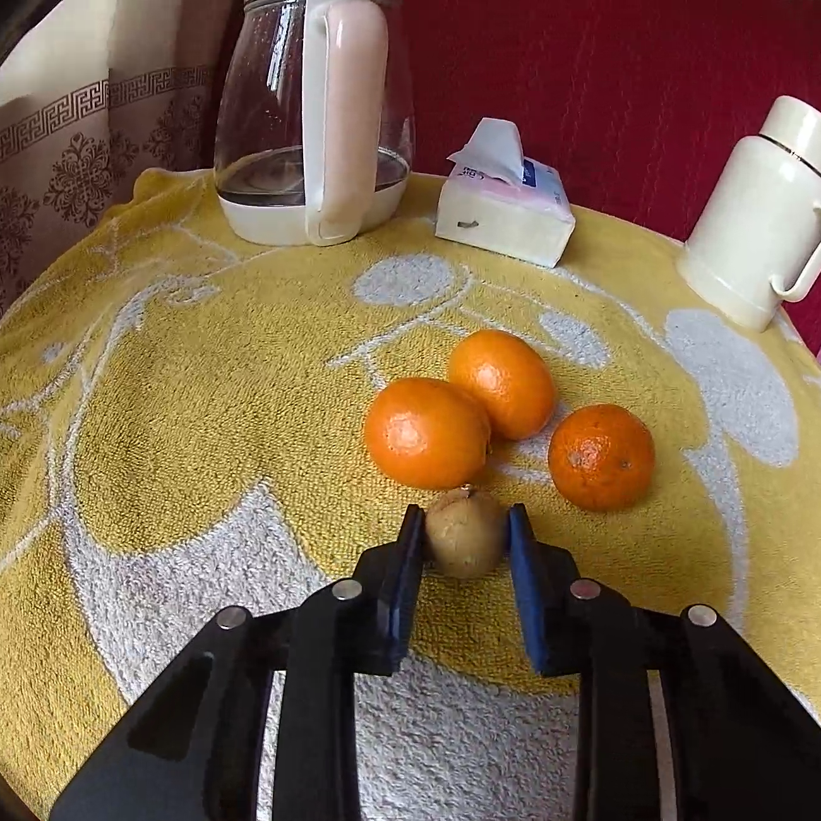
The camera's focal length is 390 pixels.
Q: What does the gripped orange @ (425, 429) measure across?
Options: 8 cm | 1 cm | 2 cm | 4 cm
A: 4 cm
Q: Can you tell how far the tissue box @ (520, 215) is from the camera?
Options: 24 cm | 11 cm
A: 24 cm
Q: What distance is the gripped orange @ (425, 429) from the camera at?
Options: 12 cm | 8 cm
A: 12 cm
